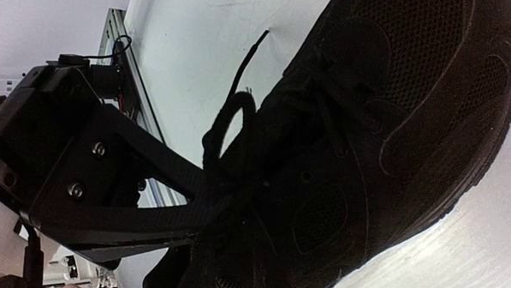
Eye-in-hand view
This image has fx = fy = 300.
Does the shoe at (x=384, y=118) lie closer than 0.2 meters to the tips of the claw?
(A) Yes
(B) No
(A)
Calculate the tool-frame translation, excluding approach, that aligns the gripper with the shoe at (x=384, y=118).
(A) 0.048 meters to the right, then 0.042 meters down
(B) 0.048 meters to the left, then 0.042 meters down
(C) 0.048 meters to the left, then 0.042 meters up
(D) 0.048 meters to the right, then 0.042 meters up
(D)
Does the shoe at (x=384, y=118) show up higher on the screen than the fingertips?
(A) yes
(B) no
(A)
